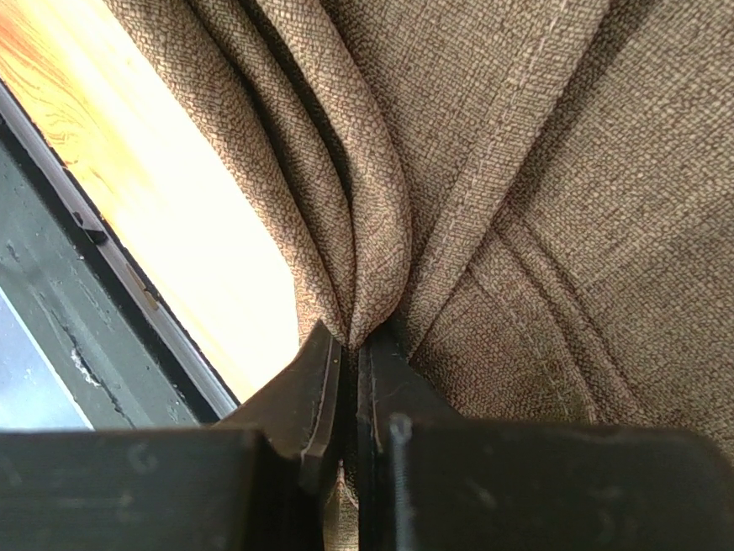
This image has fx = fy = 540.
viewer distance to point (207, 417) = 25.0 centimetres
farther one between point (83, 341) and the napkin @ (603, 217) = point (83, 341)
Distance (point (318, 231), point (207, 417)) = 15.7 centimetres
point (699, 230) depth = 9.6 centimetres
measured depth of point (678, 253) = 9.9 centimetres
point (318, 231) camera range = 12.7 centimetres
